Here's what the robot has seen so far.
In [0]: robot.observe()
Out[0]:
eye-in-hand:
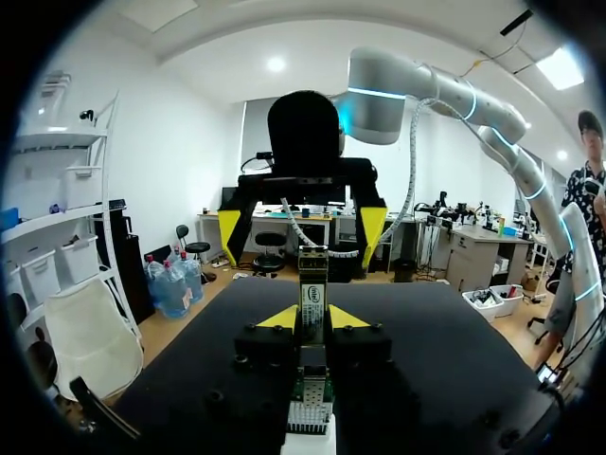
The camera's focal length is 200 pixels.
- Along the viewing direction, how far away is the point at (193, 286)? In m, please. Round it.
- Around 1.6 metres.
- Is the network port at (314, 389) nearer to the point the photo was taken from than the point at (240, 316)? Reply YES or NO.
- YES
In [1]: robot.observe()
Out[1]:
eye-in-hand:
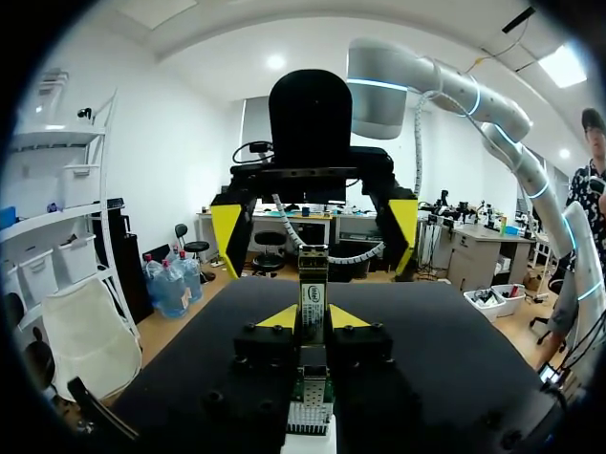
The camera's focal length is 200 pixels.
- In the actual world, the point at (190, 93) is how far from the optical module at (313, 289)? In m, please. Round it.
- The distance is about 2.9 metres.
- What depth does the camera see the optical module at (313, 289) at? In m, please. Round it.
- Roughly 0.1 metres from the viewpoint.
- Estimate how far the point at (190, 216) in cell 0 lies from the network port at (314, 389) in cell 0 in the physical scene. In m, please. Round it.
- ~2.7 metres
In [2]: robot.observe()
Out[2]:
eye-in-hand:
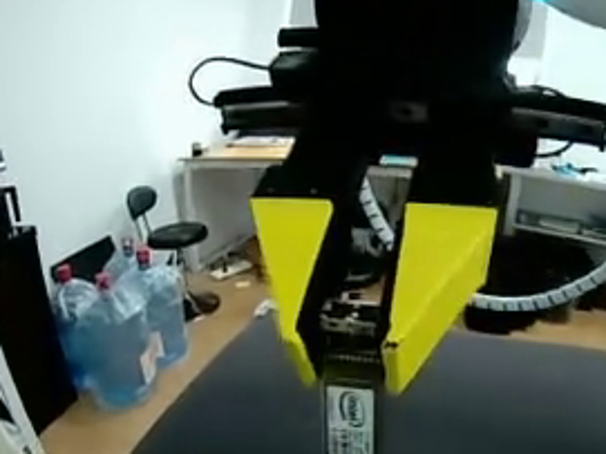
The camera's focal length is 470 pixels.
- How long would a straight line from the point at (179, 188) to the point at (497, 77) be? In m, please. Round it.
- 2.8 metres
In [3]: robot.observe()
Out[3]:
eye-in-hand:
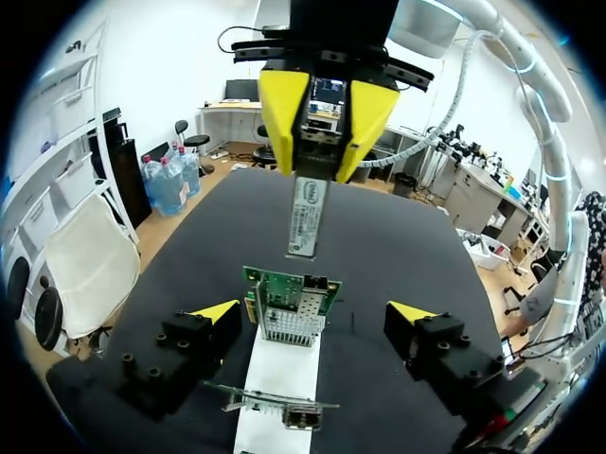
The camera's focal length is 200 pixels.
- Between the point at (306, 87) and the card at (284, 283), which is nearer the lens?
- The point at (306, 87) is nearer the lens.
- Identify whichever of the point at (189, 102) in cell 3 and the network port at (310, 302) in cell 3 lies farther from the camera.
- Probably the point at (189, 102) in cell 3.
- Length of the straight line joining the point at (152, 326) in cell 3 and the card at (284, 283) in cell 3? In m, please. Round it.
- Straight line: 0.2 metres.
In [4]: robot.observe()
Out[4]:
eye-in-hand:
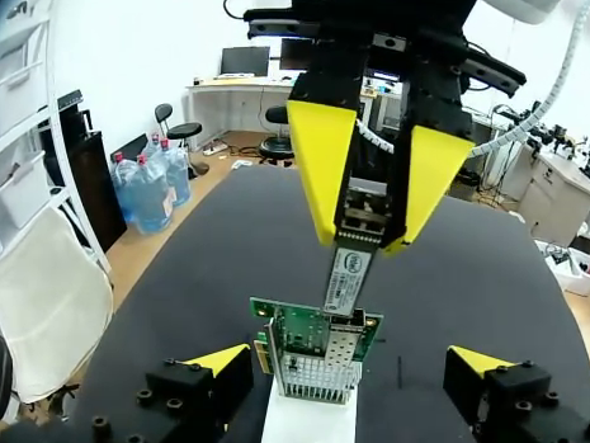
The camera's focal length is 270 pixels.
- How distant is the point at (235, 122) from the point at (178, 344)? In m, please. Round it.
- I get 3.3 metres.
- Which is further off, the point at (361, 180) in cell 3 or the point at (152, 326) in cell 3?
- The point at (361, 180) in cell 3, it's more distant.
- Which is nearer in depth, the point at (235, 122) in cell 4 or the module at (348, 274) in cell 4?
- The module at (348, 274) in cell 4 is in front.
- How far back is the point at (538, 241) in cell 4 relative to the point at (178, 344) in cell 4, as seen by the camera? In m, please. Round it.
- Close to 1.0 metres.
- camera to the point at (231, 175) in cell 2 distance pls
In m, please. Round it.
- It's about 3.3 metres away.
